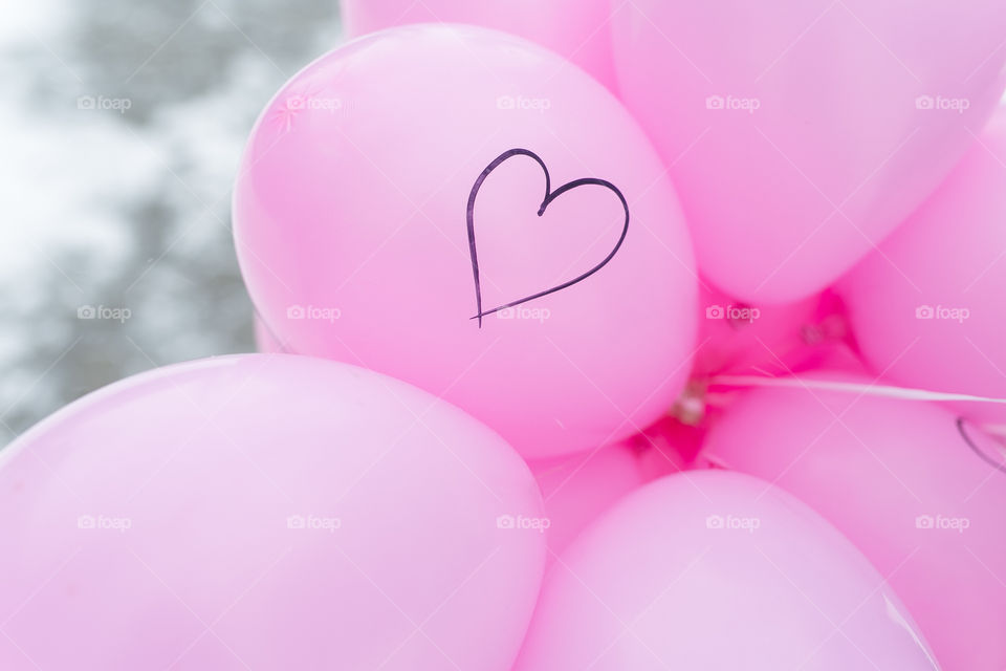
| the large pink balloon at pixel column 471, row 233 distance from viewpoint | 0.66m |
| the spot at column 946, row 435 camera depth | 0.74m |
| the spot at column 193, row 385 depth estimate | 0.64m |
